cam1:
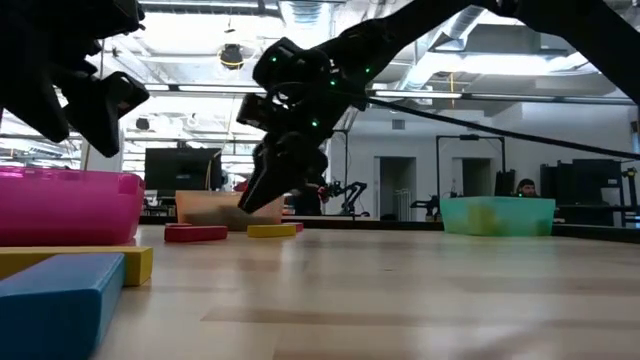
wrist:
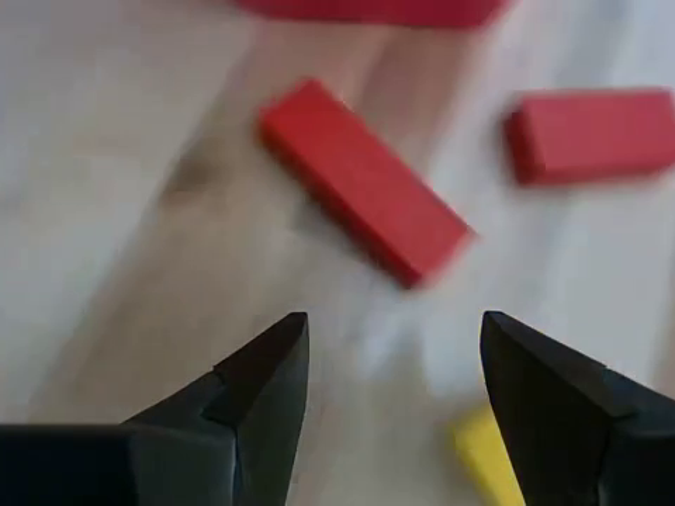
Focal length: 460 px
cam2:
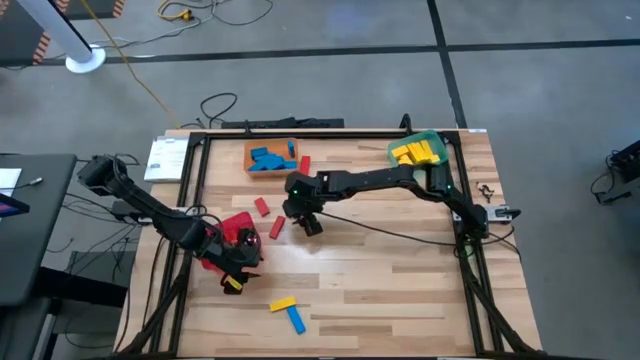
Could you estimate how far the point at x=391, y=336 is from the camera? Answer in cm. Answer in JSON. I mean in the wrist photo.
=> {"value_cm": 14.8}
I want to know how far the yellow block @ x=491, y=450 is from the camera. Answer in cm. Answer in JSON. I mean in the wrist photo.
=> {"value_cm": 12.7}
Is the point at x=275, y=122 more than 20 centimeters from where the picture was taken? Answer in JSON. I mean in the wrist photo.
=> {"value": false}
